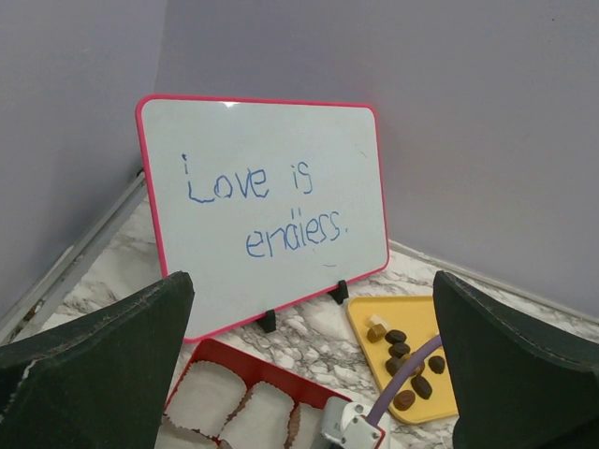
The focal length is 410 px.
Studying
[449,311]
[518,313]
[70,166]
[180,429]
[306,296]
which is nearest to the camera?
[518,313]

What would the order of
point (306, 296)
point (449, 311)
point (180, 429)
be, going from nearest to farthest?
1. point (449, 311)
2. point (180, 429)
3. point (306, 296)

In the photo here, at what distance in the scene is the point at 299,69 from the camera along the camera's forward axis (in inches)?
27.60

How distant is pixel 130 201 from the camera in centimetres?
72.5

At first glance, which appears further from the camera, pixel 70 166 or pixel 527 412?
pixel 70 166

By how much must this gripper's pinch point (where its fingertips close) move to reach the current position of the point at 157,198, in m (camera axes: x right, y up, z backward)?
(-0.167, 0.050, -0.332)

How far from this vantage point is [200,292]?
514mm

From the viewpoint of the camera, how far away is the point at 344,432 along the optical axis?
0.746 feet

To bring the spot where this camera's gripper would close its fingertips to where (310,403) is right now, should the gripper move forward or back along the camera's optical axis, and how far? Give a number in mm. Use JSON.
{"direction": "forward", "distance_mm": 348}

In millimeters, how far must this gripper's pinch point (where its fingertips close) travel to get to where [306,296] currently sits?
484

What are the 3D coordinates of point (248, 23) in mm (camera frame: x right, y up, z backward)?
(-82, 327, -669)

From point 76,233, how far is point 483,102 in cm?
69.6

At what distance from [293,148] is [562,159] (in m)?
0.524

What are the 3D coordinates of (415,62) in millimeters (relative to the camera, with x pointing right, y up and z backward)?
(195, 272, -668)

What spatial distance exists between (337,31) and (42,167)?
0.466 metres

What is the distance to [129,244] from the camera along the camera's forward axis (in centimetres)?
62.1

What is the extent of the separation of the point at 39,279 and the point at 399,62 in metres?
0.627

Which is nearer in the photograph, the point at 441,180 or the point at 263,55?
the point at 263,55

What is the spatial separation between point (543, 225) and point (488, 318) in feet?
2.839

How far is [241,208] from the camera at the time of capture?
55.0 centimetres

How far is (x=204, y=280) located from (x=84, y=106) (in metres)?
0.265

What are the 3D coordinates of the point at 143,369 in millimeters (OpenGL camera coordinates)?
(-41, -39, -111)

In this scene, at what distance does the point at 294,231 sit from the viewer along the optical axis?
608mm

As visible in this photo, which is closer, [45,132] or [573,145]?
[45,132]

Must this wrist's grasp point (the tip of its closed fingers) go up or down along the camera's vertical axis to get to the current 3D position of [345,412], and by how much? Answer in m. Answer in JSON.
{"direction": "down", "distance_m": 0.093}

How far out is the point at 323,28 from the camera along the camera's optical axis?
0.657 meters

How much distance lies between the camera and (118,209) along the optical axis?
70.5 cm
